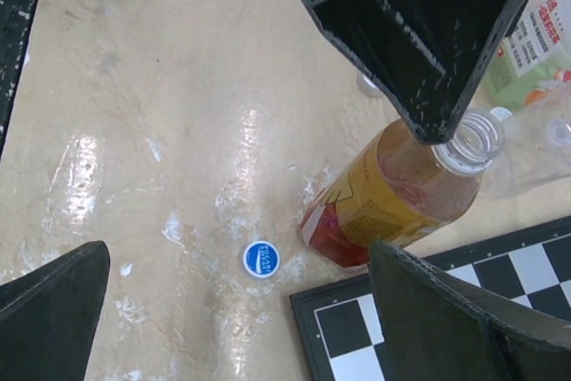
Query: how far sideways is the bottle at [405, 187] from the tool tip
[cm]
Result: right 8.7cm
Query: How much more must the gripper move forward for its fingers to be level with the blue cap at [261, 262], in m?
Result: 0.102m
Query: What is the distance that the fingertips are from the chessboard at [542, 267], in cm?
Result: 34.5cm
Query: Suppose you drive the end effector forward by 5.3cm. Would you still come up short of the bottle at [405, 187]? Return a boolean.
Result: true
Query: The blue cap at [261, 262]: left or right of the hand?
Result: right
